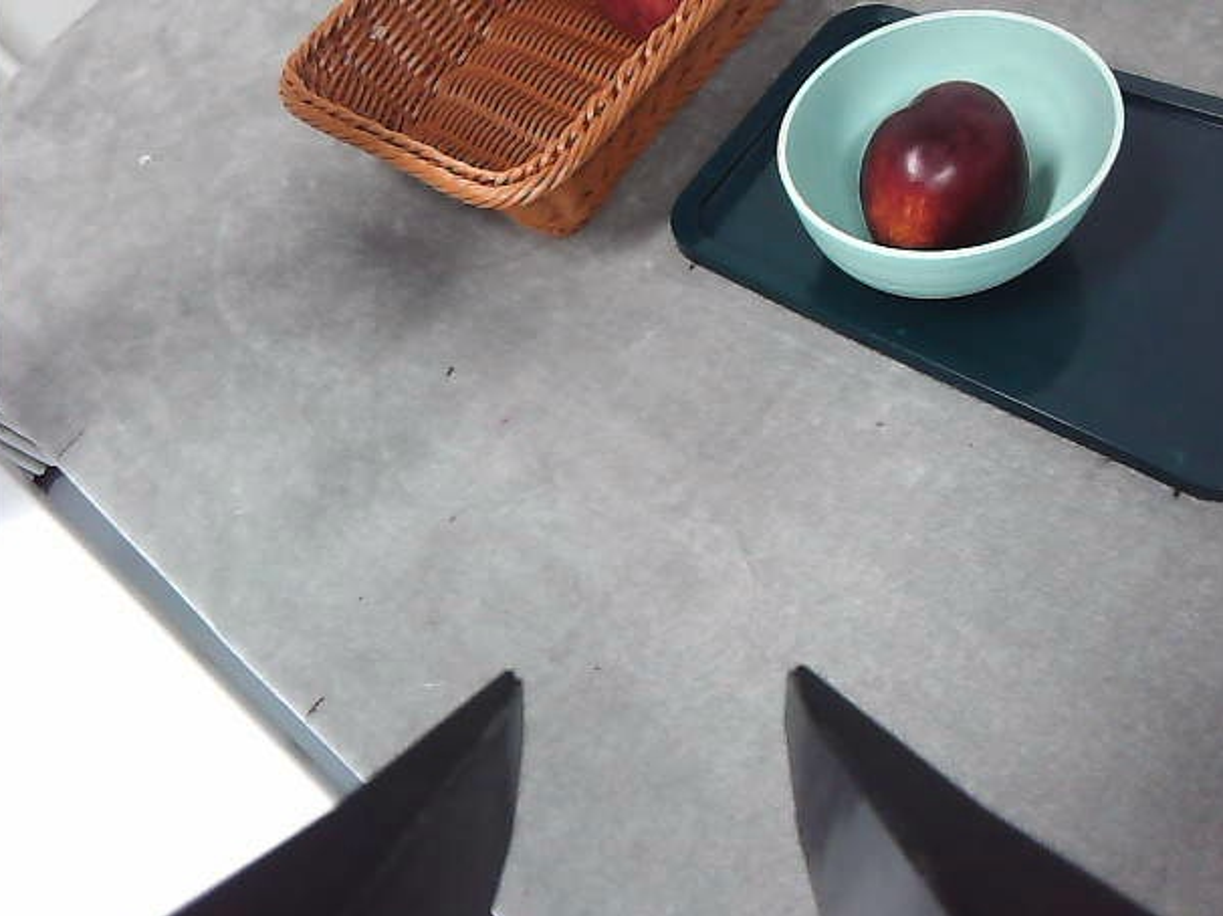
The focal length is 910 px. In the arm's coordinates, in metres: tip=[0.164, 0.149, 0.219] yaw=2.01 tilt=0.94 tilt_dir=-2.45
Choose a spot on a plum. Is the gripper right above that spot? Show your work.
Plum: at (943, 164)
Where the gripper would land: (842, 881)
Gap right in the image ~ 0.065 m
Gap up in the image ~ 0.230 m
Image right, in the arm's axes = (cos(yaw), sin(yaw)) = (cos(2.01), sin(2.01)) = (-0.425, 0.905)
Image up, in the arm's axes = (-sin(yaw), cos(yaw)) = (-0.905, -0.425)
Move = gap right * image right + gap up * image up = 0.065 * (-0.425, 0.905) + 0.230 * (-0.905, -0.425) = (-0.236, -0.039) m
New position = tip + move = (0.164, 0.149) + (-0.236, -0.039) = (-0.072, 0.110) m
Distance to move = sqrt((-0.236)**2 + (-0.039)**2) = 0.239 m
Lined up (within 0.02 m)? 0.239 >= 0.02, so no
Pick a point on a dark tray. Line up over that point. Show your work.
Dark tray: at (1181, 303)
Where the gripper would land: (842, 881)
Gap right in the image ~ 0.143 m
Gap up in the image ~ 0.195 m
Image right, in the arm's axes = (cos(yaw), sin(yaw)) = (cos(2.01), sin(2.01)) = (-0.425, 0.905)
Image up, in the arm's axes = (-sin(yaw), cos(yaw)) = (-0.905, -0.425)
Move = gap right * image right + gap up * image up = 0.143 * (-0.425, 0.905) + 0.195 * (-0.905, -0.425) = (-0.237, 0.047) m
New position = tip + move = (0.164, 0.149) + (-0.237, 0.047) = (-0.073, 0.196) m
Distance to move = sqrt((-0.237)**2 + 0.047**2) = 0.242 m
Already lined up (within 0.02 m)? 0.242 >= 0.02, so no
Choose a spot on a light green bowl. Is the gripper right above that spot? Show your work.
Light green bowl: at (1056, 101)
Where the gripper would land: (842, 881)
Gap right in the image ~ 0.111 m
Gap up in the image ~ 0.267 m
Image right, in the arm's axes = (cos(yaw), sin(yaw)) = (cos(2.01), sin(2.01)) = (-0.425, 0.905)
Image up, in the arm's axes = (-sin(yaw), cos(yaw)) = (-0.905, -0.425)
Move = gap right * image right + gap up * image up = 0.111 * (-0.425, 0.905) + 0.267 * (-0.905, -0.425) = (-0.289, -0.013) m
New position = tip + move = (0.164, 0.149) + (-0.289, -0.013) = (-0.125, 0.136) m
Distance to move = sqrt((-0.289)**2 + (-0.013)**2) = 0.289 m
Lined up (within 0.02 m)? 0.289 >= 0.02, so no
